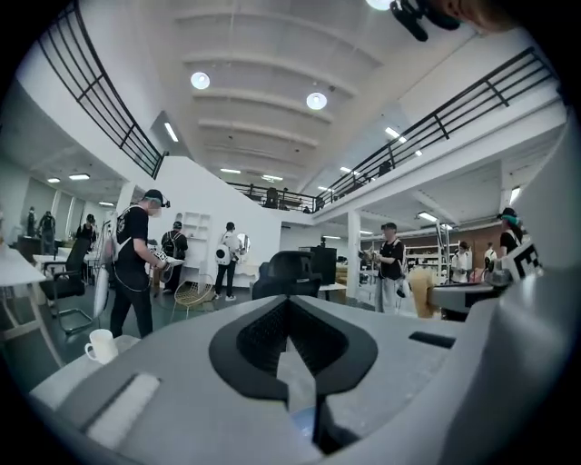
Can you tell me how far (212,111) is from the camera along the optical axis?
3616mm

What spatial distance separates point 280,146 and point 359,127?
3.304 meters

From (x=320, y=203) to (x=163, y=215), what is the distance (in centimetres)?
539.4

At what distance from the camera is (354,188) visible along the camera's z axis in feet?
12.863

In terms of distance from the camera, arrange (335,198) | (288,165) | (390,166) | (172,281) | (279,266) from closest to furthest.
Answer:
1. (279,266)
2. (172,281)
3. (390,166)
4. (335,198)
5. (288,165)

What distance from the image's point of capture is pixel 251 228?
11.777 ft

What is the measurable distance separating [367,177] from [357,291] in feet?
10.587

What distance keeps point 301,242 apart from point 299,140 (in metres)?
4.261

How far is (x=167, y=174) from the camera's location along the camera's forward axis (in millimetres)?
2853

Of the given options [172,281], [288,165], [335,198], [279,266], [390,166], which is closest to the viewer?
[279,266]

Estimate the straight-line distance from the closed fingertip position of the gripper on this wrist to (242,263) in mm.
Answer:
3521

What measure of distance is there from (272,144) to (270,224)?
3848mm

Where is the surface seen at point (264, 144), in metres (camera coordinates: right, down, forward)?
(-1.086, -3.650, 5.364)

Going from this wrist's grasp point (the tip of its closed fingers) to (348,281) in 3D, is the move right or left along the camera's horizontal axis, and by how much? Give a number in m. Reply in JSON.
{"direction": "right", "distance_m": 1.550}

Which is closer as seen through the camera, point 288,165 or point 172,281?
point 172,281

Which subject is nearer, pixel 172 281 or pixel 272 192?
pixel 172 281

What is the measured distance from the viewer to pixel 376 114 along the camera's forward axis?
3024 millimetres

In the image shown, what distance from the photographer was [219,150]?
5.324 meters

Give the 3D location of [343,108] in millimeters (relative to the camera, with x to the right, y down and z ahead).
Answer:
(1891, -4220, 3695)

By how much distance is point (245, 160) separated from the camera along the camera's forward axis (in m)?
6.096

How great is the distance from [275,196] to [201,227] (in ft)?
10.421

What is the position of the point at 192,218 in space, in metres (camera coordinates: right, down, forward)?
(-2.422, -0.257, 3.014)

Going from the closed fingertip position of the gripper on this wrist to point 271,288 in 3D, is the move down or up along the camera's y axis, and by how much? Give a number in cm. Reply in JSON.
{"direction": "down", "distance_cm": 25.5}

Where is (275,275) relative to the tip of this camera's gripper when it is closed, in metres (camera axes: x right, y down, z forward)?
(-0.083, 0.198, 0.596)

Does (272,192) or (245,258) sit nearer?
(245,258)

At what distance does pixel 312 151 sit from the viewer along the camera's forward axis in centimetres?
571.4

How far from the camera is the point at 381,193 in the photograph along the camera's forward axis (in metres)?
2.807
